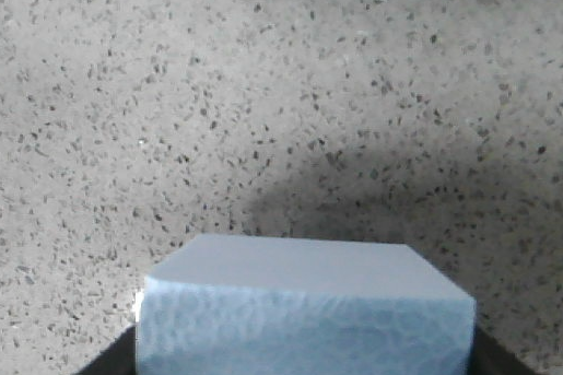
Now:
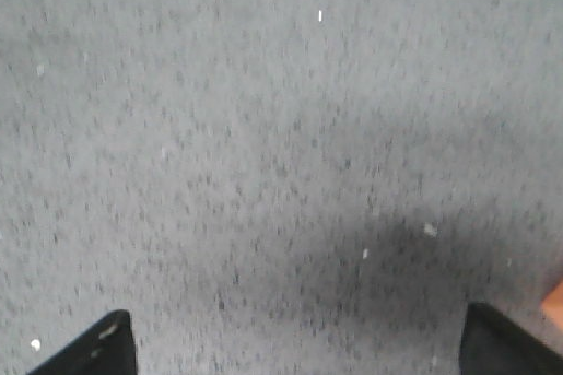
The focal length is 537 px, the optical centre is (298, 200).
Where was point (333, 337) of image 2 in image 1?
out of view
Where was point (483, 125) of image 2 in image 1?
out of view
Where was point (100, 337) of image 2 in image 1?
on the gripper
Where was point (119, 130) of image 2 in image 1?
out of view
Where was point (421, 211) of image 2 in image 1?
out of view
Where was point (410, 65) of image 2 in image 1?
out of view
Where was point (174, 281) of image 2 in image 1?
out of view
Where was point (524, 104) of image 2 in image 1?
out of view
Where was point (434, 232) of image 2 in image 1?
out of view
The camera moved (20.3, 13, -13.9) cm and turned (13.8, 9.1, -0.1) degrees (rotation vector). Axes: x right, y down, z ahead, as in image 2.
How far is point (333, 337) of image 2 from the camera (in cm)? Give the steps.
Same point in image 1: out of view, so can't triangulate
Depth ≈ 27.9 cm
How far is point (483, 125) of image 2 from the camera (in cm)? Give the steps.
Same point in image 1: out of view, so can't triangulate
Depth ≈ 30.4 cm
